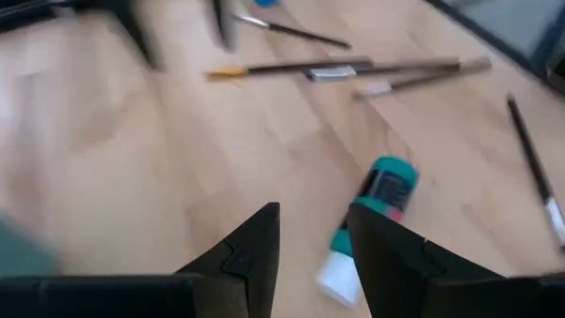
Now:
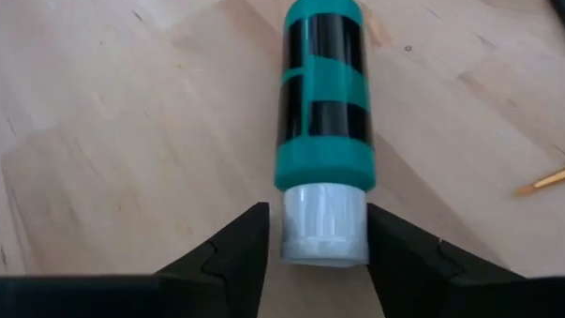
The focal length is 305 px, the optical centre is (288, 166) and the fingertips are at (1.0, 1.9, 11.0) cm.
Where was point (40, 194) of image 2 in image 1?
[206, 228]
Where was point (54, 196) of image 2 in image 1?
[213, 230]
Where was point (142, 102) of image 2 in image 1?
[268, 188]
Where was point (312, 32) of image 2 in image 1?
[381, 179]
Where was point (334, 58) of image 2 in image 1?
[389, 202]
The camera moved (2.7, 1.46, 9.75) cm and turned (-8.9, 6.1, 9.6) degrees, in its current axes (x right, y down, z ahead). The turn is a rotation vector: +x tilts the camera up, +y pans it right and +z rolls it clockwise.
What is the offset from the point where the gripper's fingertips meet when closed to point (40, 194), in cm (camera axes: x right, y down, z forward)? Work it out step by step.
Same point in image 1: (206, 228)
Lens distortion: small
Without the rotation = (206, 228) rotated by (8.9, -6.1, -9.6) degrees = (180, 197)
Parallax in x = 180 - 40 = 140 px
Pixels from centre = 180 - 288 = -108 px
Depth = (focal length * move right - pixels from centre * move ahead) / parallax = (305 * 2.7 - (-108) * 9.75) / 140 = (823.5 - (-1053)) / 140 = 1876.5 / 140 = 13.4 cm
Right of the camera ≈ -11.1 cm
Down from the camera ≈ 1.3 cm
Offset = (right, down, depth) - fingertips = (-11.1, 1.3, 13.4) - (1.0, 1.9, 11.0) = (-12.1, -0.6, 2.4) cm
Would closing now pinch that exact spot? no
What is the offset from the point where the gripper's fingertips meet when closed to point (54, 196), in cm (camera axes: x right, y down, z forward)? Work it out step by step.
Same point in image 1: (213, 230)
Lens distortion: small
Without the rotation = (213, 230) rotated by (8.9, -6.1, -9.6) degrees = (188, 197)
Parallax in x = 188 - 54 = 134 px
Pixels from centre = 188 - 288 = -100 px
Depth = (focal length * move right - pixels from centre * move ahead) / parallax = (305 * 2.7 - (-100) * 9.75) / 134 = (823.5 - (-975)) / 134 = 1798.5 / 134 = 13.4 cm
Right of the camera = (x - centre x) * depth / focal length = (54 - 288) * 13.4 / 305 = -10.3 cm
Down from the camera = (y - centre y) * depth / focal length = (196 - 166) * 13.4 / 305 = 1.3 cm
Offset = (right, down, depth) - fingertips = (-10.3, 1.3, 13.4) - (1.0, 1.9, 11.0) = (-11.3, -0.6, 2.4) cm
Would closing now pinch that exact spot? no
